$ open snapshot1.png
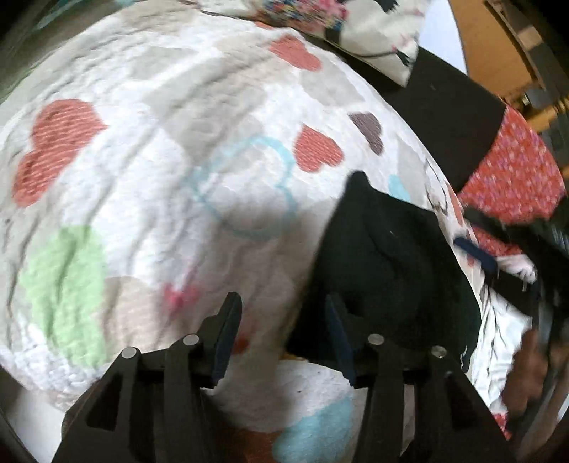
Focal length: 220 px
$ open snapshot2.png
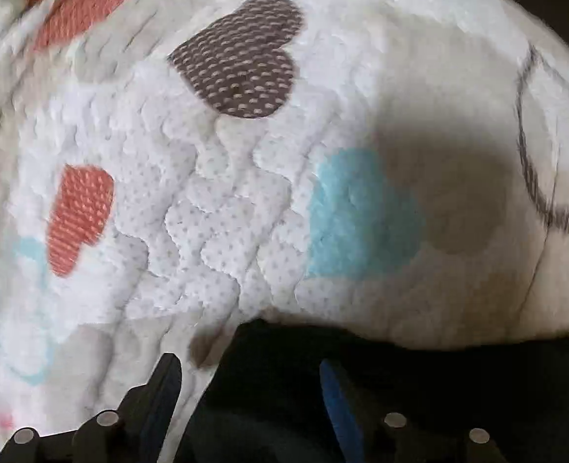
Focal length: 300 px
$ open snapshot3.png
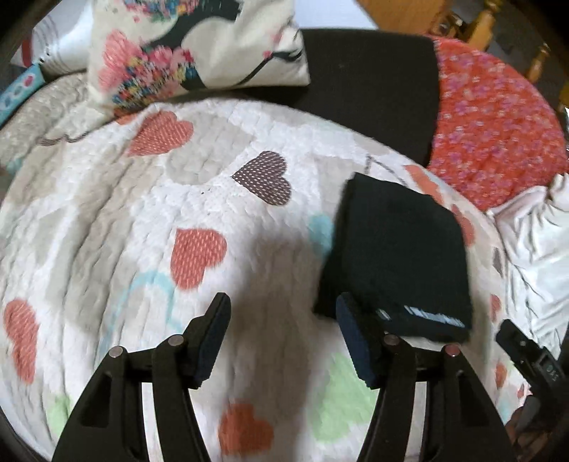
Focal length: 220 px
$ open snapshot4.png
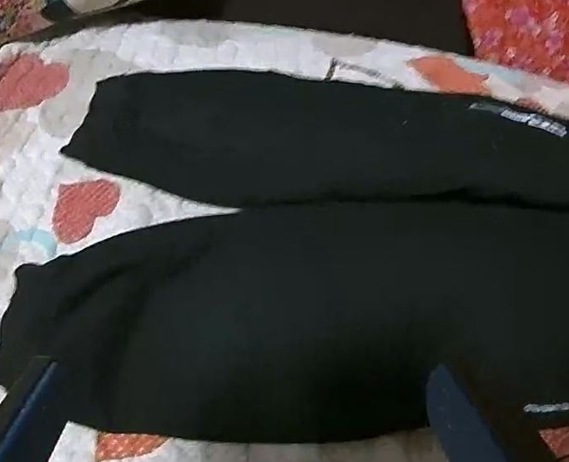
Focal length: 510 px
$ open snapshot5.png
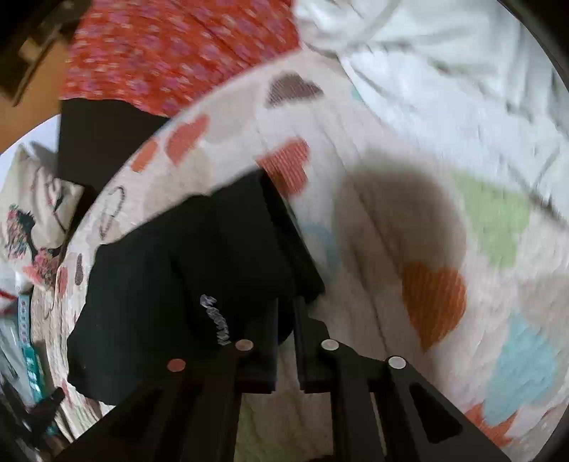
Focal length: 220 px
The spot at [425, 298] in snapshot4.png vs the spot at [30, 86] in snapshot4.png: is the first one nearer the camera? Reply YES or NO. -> YES.
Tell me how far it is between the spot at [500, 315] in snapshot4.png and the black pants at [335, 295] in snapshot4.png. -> 11.9 cm.
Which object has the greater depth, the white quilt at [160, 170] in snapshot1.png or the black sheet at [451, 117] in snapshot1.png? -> The black sheet.
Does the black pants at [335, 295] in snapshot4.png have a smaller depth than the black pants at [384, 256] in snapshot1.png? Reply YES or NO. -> NO.
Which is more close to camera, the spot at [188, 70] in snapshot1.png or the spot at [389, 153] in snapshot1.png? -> The spot at [188, 70] in snapshot1.png.
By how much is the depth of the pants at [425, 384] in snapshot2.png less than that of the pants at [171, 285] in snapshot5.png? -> 4.7 cm.
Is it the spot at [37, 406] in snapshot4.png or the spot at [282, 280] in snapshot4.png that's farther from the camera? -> The spot at [282, 280] in snapshot4.png.
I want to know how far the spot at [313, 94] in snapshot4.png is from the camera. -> 45.8 cm.
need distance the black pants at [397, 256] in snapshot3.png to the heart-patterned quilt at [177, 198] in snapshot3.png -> 23.3 cm.
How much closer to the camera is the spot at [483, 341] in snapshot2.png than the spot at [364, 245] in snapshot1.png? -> 8.9 cm.
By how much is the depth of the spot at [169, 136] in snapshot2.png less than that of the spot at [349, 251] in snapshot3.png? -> 5.6 cm.
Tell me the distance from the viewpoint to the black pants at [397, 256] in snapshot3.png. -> 18.9 cm.
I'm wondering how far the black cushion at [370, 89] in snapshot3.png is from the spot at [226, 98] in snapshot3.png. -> 26.4 cm.
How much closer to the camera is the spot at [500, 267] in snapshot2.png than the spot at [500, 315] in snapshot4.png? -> 21.8 cm.
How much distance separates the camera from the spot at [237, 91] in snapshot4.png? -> 44.9 cm.
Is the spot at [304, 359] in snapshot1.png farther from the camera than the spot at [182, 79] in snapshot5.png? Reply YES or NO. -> NO.
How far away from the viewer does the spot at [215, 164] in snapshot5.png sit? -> 23.4 cm.
